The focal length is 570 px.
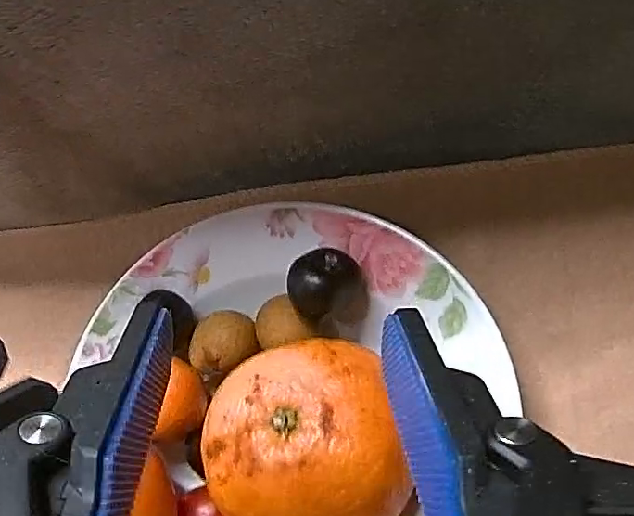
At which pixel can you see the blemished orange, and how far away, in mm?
(305, 442), 156 mm

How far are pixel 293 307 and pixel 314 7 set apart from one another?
10.8 centimetres

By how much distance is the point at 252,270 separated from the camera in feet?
0.727

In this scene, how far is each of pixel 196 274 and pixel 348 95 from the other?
0.317 feet

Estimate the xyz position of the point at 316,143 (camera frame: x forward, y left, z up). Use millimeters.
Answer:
(199, 0, 40)

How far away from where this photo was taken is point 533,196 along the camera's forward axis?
0.205 metres

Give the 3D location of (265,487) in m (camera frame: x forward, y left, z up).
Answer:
(0.155, 0.014, -0.067)

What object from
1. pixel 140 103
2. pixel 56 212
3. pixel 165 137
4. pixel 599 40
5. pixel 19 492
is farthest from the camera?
pixel 56 212

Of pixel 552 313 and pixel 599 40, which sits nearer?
pixel 599 40

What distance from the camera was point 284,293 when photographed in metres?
0.220

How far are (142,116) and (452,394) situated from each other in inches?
5.38

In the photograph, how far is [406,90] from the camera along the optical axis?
0.562 feet

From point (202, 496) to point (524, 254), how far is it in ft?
0.480

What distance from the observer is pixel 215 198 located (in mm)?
237

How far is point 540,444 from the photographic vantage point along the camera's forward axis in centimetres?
7.9

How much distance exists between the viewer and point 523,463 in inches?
2.96

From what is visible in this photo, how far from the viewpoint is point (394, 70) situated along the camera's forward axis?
0.530ft

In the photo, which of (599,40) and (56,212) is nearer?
(599,40)
